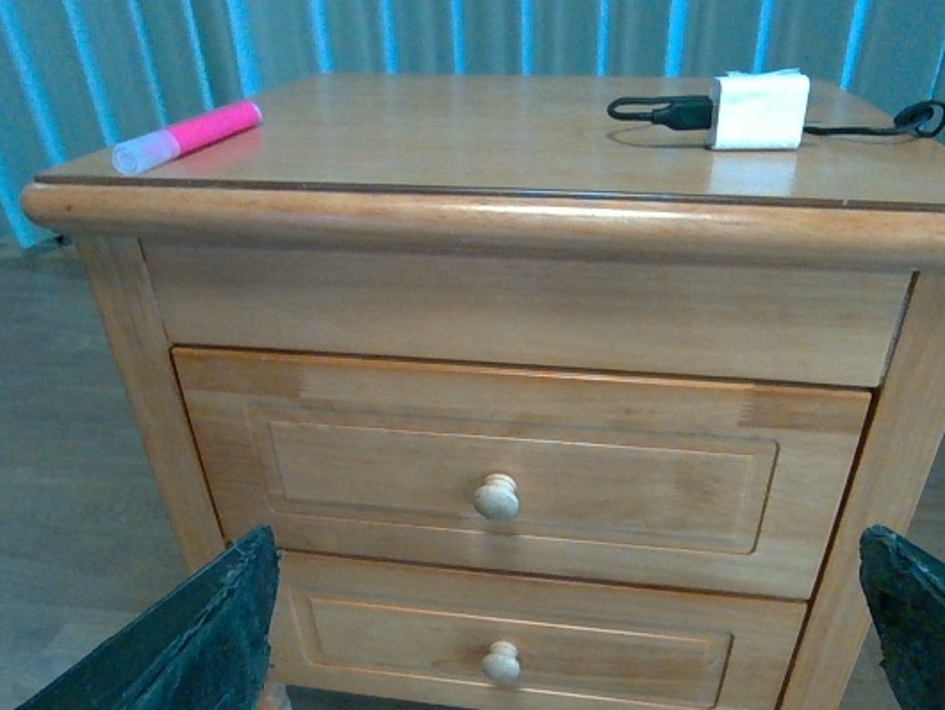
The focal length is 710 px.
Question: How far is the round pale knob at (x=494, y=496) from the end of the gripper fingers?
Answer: It's 28.6 centimetres.

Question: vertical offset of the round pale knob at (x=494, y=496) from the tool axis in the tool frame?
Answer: The gripper should go 17.5 centimetres down.

